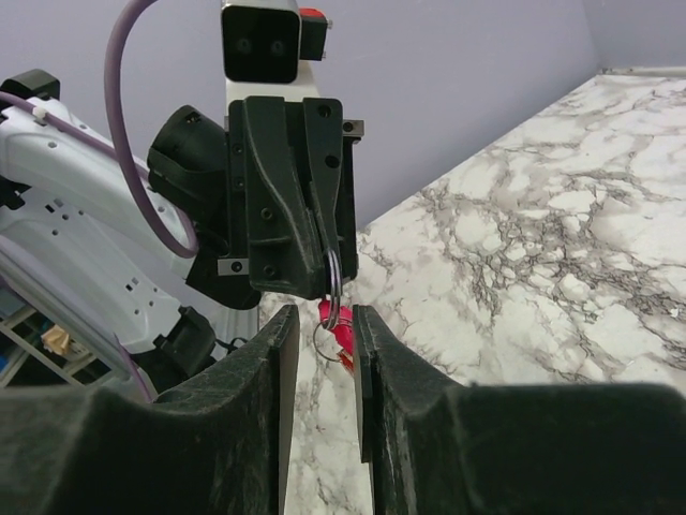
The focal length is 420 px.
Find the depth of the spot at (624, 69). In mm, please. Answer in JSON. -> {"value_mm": 695}
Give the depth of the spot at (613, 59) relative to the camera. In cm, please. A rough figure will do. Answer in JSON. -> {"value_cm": 72}
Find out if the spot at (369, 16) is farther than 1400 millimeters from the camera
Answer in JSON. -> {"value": false}
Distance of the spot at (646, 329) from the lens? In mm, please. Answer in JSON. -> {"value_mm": 329}
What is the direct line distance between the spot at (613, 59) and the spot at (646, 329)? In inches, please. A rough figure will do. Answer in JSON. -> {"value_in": 24}
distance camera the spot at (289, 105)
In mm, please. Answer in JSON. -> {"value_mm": 224}
